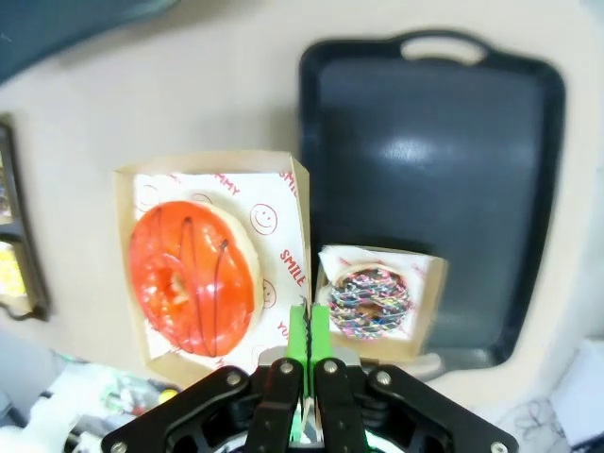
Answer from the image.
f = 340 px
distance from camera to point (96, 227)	17.0 inches
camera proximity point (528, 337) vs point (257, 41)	point (257, 41)
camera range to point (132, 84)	13.8 inches
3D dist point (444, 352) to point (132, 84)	20.8 inches
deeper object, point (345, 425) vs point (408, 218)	point (408, 218)
